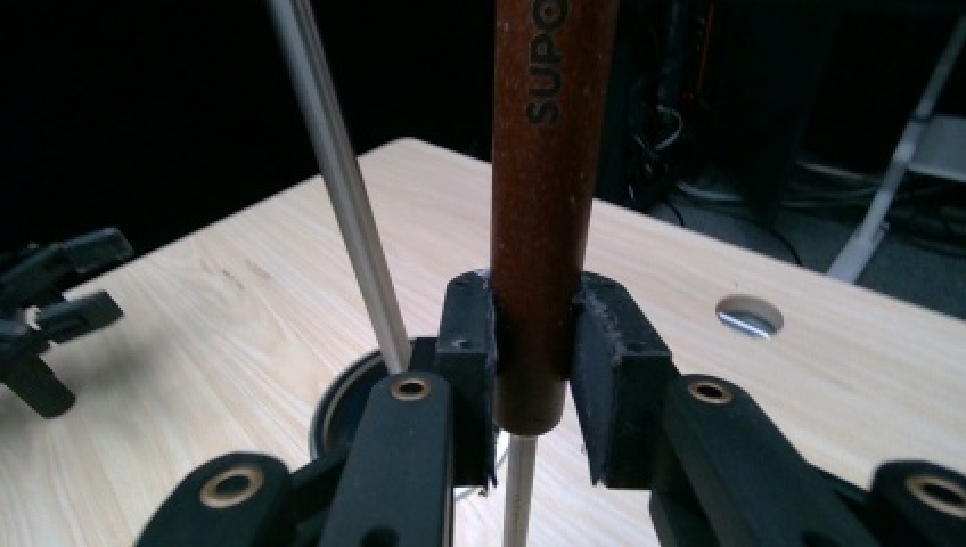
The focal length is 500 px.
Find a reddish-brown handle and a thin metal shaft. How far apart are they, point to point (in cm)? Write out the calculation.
Reddish-brown handle: pixel (554, 33), depth ≈ 6.8 cm
Thin metal shaft: pixel (381, 286), depth ≈ 27.8 cm
Offset in the image plane ≈ 7.8 cm
Depth offset = 27.8 − 6.8 = 21.0 cm
Distance = √(offset in the image plane² + depth offset²) = √(7.8² + 21.0²) = 22.4 cm
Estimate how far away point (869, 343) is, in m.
0.36
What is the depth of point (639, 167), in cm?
158.4
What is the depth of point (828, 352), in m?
0.35
